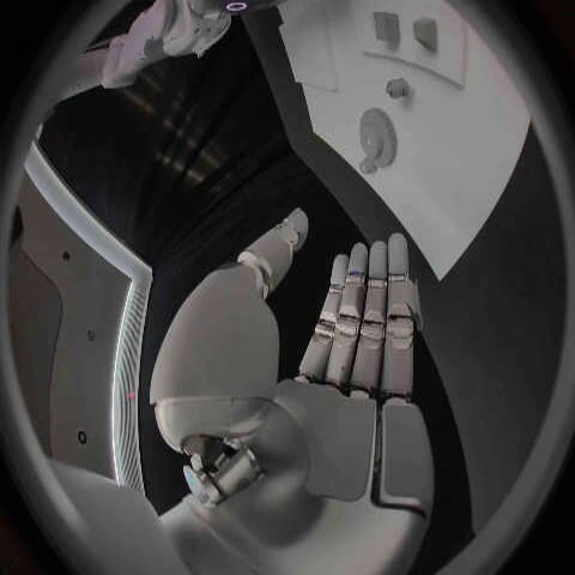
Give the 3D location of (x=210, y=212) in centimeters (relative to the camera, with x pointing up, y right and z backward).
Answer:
(52.4, -67.3, -126.1)

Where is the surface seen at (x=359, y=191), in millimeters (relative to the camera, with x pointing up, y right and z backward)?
(146, 132, -269)

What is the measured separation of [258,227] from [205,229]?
1.802 feet

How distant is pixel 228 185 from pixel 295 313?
3.211 ft

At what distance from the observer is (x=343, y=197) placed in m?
0.362

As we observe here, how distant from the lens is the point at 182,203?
3.703 ft

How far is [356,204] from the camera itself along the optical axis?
0.311 metres

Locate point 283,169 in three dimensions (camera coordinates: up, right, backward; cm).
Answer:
(67.9, -3.9, -105.2)

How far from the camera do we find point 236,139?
89.4 centimetres

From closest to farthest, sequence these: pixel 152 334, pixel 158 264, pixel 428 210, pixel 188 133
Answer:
1. pixel 428 210
2. pixel 188 133
3. pixel 152 334
4. pixel 158 264

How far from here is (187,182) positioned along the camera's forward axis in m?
1.017

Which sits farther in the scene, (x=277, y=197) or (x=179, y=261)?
(x=179, y=261)

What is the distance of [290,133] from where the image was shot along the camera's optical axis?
535 millimetres

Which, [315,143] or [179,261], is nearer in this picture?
[315,143]

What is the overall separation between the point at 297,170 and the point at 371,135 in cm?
100.3

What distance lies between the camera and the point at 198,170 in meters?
0.978

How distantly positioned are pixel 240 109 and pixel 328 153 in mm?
867

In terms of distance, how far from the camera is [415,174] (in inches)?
4.68

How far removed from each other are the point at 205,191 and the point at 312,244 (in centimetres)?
94.5

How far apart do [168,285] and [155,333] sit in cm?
40.0

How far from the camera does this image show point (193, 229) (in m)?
1.307

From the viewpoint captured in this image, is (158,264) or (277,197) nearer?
(277,197)

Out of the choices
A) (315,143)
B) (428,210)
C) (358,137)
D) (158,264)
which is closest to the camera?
(428,210)
